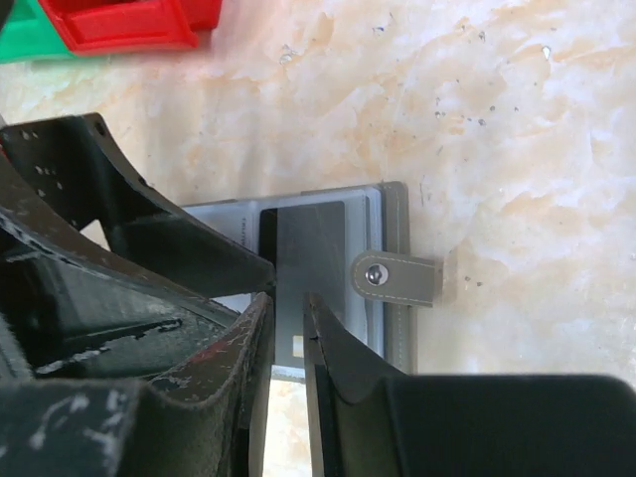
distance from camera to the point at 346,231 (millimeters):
217
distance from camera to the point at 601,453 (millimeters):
31
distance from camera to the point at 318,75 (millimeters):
247
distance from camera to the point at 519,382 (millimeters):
35
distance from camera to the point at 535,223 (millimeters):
192
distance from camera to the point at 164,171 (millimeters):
294
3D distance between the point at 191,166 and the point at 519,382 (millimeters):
274
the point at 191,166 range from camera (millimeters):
283
